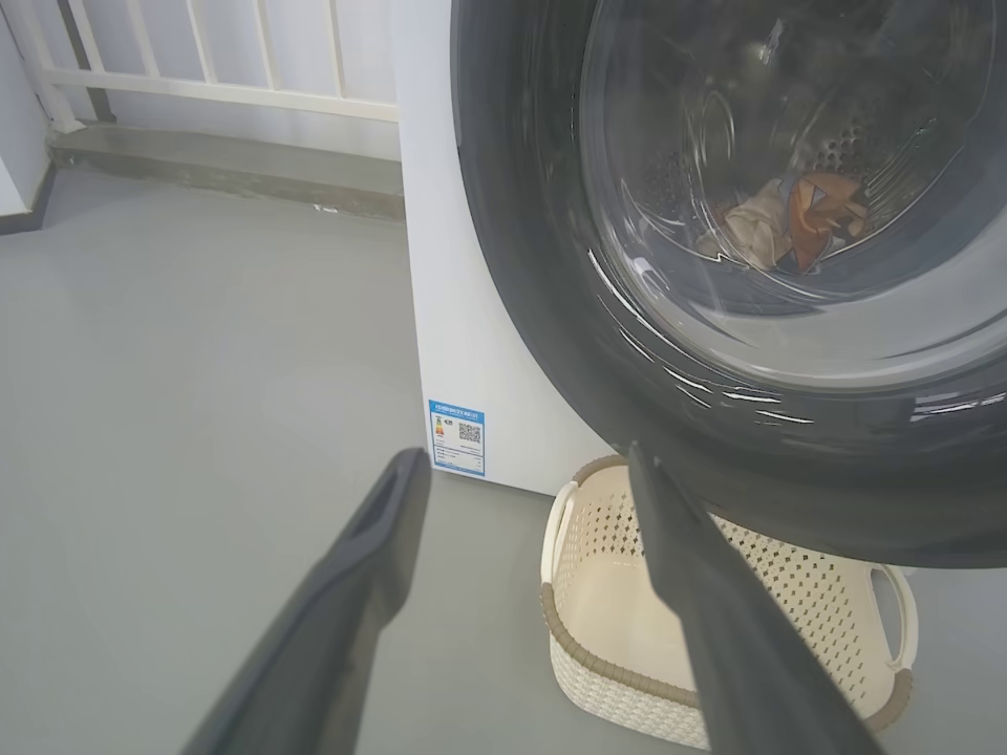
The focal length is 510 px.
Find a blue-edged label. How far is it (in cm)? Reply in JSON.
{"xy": [457, 423], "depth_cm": 58.3}
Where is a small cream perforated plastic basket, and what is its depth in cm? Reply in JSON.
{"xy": [616, 638], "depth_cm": 52.3}
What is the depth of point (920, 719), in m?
0.470
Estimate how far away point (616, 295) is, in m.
0.411
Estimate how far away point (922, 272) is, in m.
0.397
